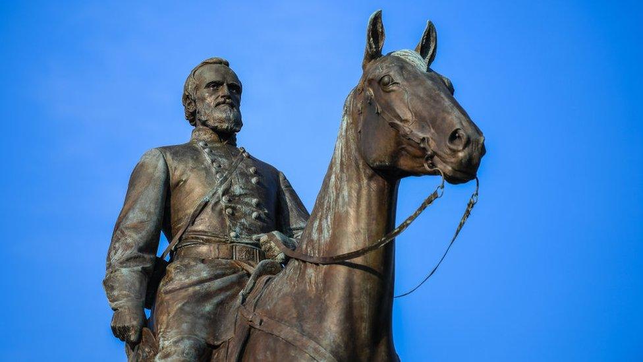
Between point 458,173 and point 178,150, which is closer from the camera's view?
point 458,173

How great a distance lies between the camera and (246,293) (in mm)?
9891

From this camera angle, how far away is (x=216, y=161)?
11.8 metres

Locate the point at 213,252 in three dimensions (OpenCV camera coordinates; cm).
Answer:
(-107, 71, 1104)

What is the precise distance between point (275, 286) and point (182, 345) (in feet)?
3.58

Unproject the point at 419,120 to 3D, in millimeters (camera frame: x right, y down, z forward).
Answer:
(762, -464, 8633)

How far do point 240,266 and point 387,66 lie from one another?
9.21 ft

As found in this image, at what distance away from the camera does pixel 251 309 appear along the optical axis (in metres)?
9.54

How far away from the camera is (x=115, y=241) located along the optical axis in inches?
433

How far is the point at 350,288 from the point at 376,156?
107 cm

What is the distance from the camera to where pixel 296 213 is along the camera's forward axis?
478 inches

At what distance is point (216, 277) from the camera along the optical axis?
1058 centimetres

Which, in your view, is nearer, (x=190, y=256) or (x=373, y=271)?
(x=373, y=271)

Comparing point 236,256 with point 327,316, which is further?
point 236,256

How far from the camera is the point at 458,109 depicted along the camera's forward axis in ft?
27.9

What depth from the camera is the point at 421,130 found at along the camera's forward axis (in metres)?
8.59

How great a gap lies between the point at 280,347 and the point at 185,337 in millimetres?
1398

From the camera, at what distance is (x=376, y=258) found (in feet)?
29.2

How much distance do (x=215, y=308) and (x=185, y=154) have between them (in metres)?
2.14

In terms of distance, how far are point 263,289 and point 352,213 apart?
1.28 metres

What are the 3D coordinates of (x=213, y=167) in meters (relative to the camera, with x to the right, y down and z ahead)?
(-1.13, -0.14, 11.73)
